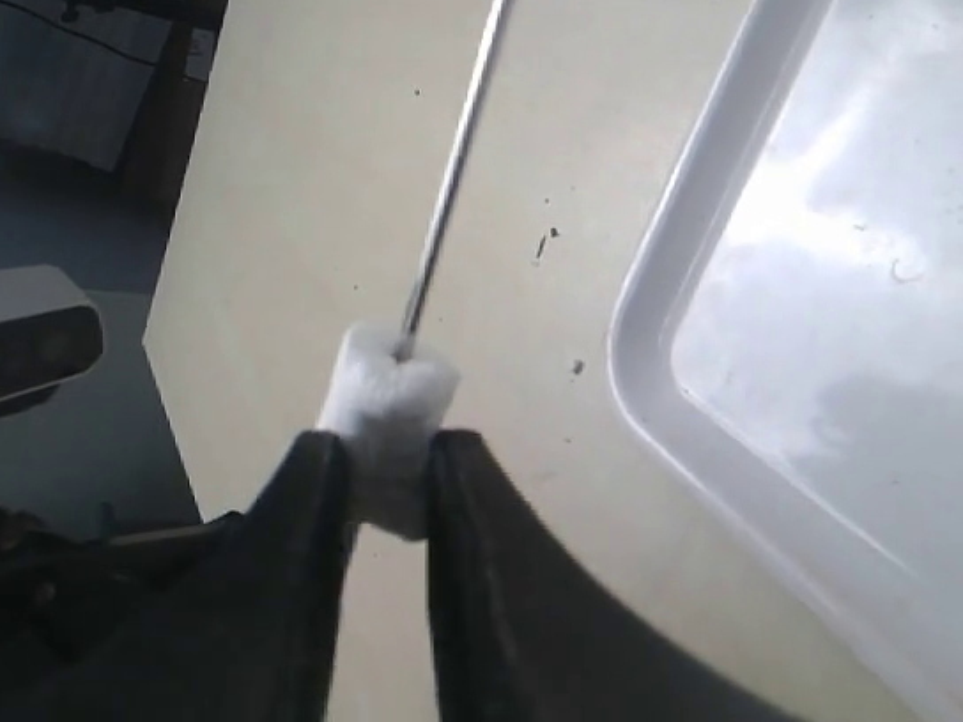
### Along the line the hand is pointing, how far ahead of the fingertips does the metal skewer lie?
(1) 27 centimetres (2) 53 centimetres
(1)

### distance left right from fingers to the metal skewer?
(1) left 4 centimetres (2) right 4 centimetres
(2)

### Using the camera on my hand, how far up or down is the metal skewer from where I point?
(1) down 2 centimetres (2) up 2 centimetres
(2)

